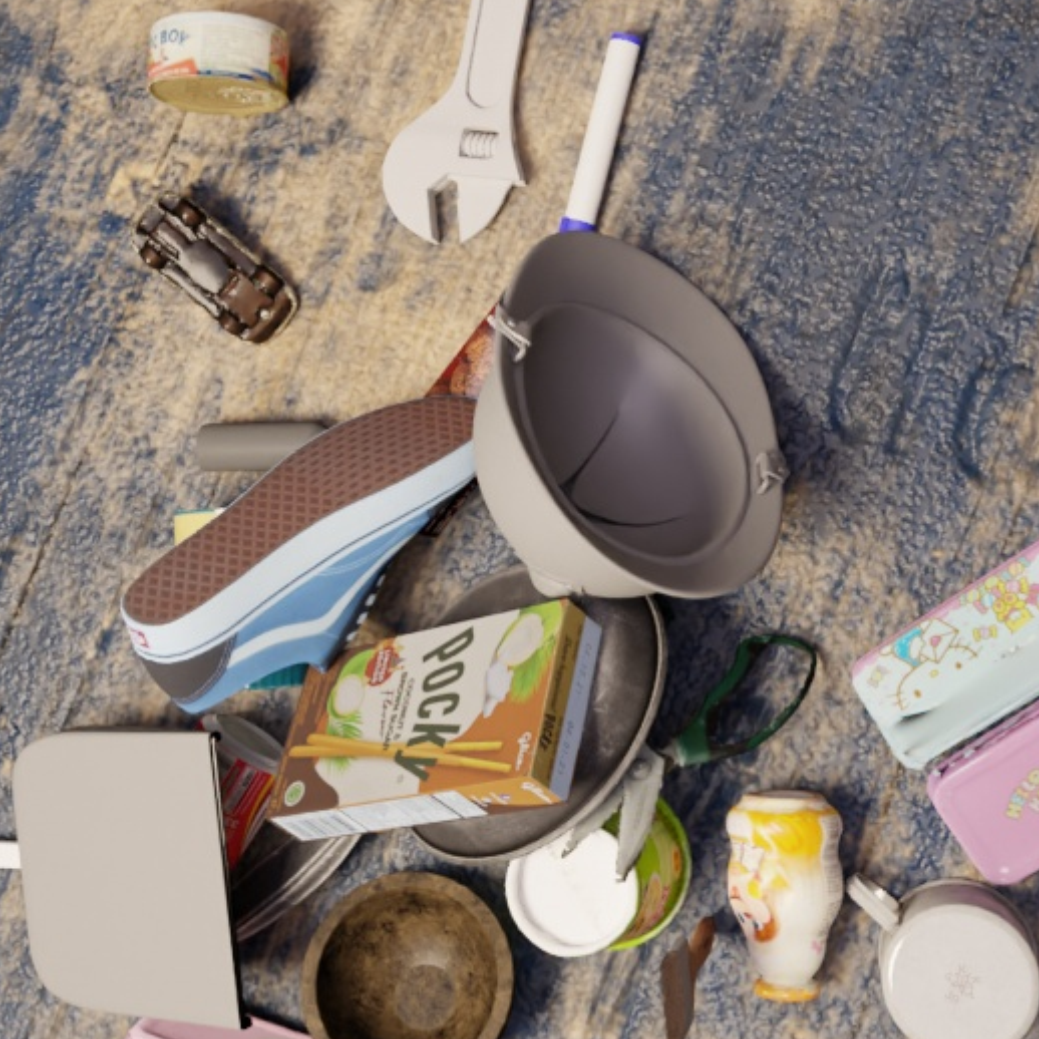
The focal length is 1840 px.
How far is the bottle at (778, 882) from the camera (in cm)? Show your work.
Opposite edges: (783, 789), (788, 1003)
Actual size ≈ 11.7 cm
Size in pixels = sqrt((788 - 783)^2 + (1003 - 789)^2) = 214 px
Distance = focal length * actual size / size in pixels = 1840 * 11.7 / 214 = 100.6 cm
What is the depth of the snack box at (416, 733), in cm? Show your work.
Opposite edges: (285, 748), (590, 697)
Actual size ≈ 16.4 cm
Size in pixels = sqrt((590 - 285)^2 + (748 - 697)^2) = 309 px
Distance = focal length * actual size / size in pixels = 1840 * 16.4 / 309 = 97.7 cm
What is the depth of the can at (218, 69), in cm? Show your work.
Opposite edges: (147, 63), (289, 63)
Actual size ≈ 8.7 cm
Size in pixels = 289 - 147 = 142 px
Distance = focal length * actual size / size in pixels = 1840 * 8.7 / 142 = 112.7 cm
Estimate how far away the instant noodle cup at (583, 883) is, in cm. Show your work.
Opposite edges: (514, 923), (689, 842)
Actual size ≈ 10.5 cm
Size in pixels = sqrt((689 - 514)^2 + (923 - 842)^2) = 193 px
Distance = focal length * actual size / size in pixels = 1840 * 10.5 / 193 = 100.1 cm
